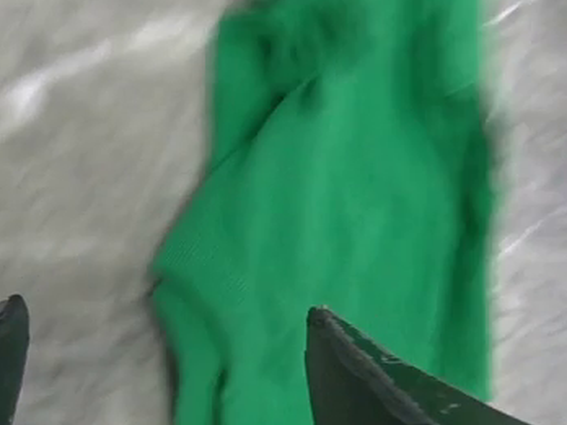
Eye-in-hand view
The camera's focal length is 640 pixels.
Query: How far does the surface at <377, 129> lie from the point of view of this shot?
Result: 32 cm
Query: depth from camera for the surface at <193, 127>
Result: 28 cm
Query: Identify the one closer to the camera: the surface at <533, 228> or the surface at <323, 282>.
Result: The surface at <323, 282>
Query: between the surface at <250, 207> and the surface at <43, 205> which is further from camera
Result: The surface at <250, 207>
Query: How far into the scene is the surface at <359, 31>, counting from the camera?
Result: 31 cm
Query: Any idea how far the surface at <359, 31> is from the surface at <323, 282>?
Result: 12 cm
